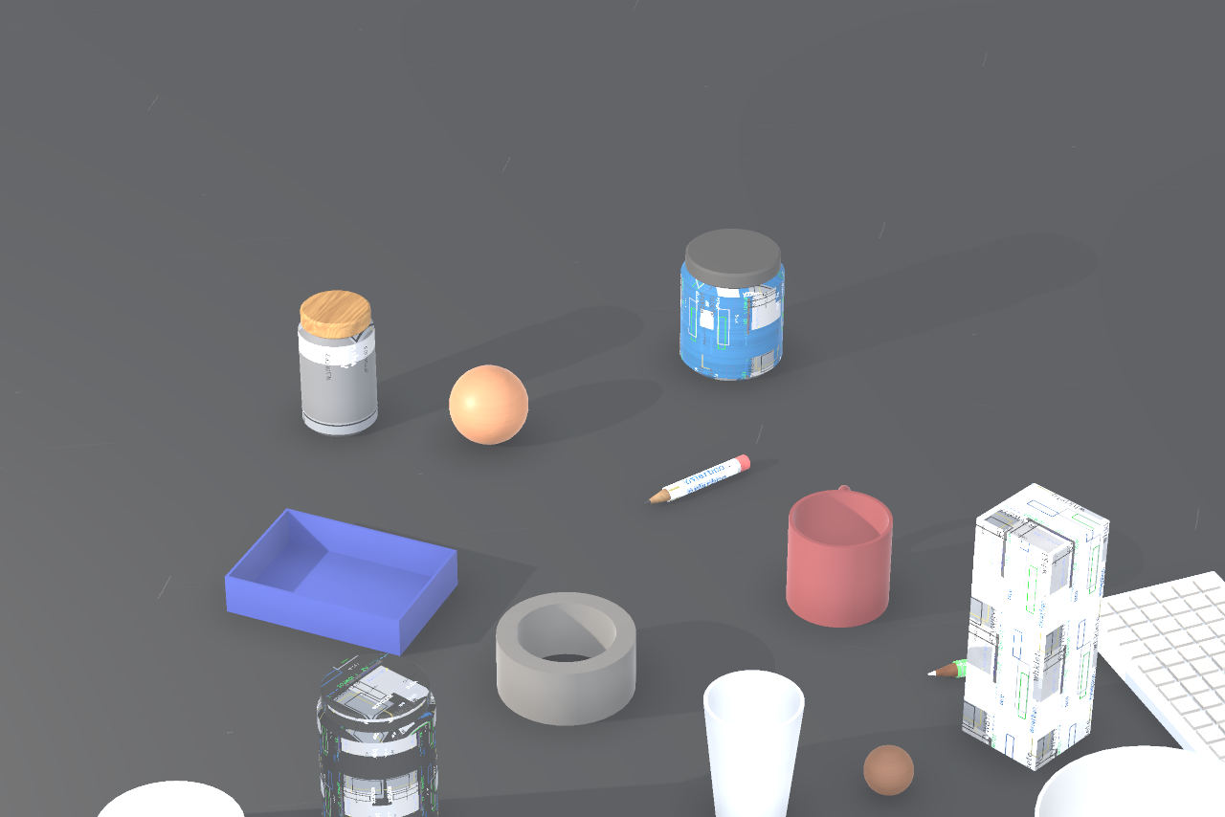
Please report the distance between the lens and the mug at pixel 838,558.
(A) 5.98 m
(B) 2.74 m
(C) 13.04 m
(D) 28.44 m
(B) 2.74 m
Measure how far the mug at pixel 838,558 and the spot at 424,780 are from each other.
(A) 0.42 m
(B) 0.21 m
(A) 0.42 m
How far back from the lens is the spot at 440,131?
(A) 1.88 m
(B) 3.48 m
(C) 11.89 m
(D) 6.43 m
(B) 3.48 m
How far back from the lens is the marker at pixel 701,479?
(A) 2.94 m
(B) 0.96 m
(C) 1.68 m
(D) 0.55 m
(A) 2.94 m
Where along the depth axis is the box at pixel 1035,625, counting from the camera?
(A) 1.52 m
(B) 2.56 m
(B) 2.56 m
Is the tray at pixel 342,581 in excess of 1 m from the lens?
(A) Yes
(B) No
(A) Yes
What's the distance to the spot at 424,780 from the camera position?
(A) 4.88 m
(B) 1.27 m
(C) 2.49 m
(C) 2.49 m
